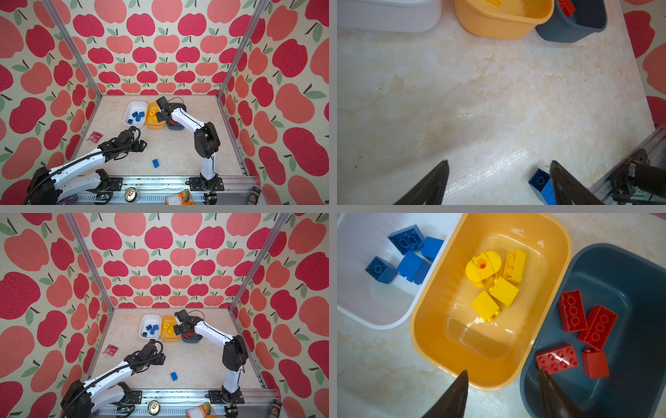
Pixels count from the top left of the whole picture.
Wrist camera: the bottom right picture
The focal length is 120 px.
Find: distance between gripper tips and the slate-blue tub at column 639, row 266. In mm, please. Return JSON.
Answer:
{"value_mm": 231}
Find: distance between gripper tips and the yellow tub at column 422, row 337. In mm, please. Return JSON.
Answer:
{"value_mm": 135}
